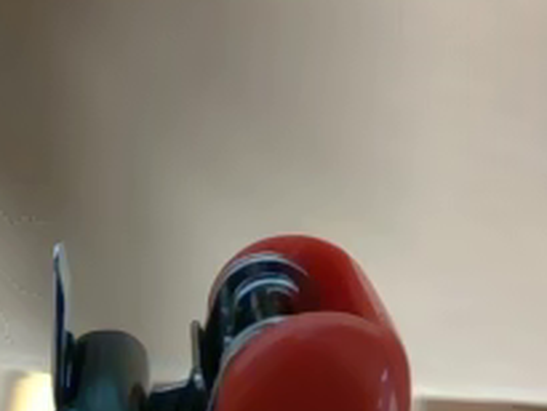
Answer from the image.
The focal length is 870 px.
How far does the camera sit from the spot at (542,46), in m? 0.243 m
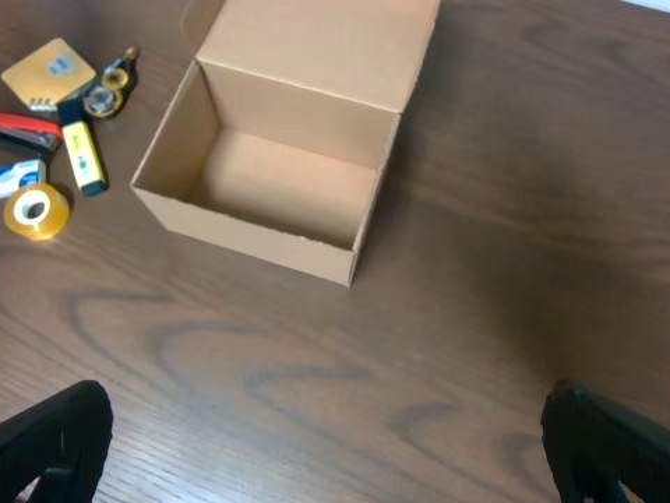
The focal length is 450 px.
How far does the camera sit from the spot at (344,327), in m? 0.424 m
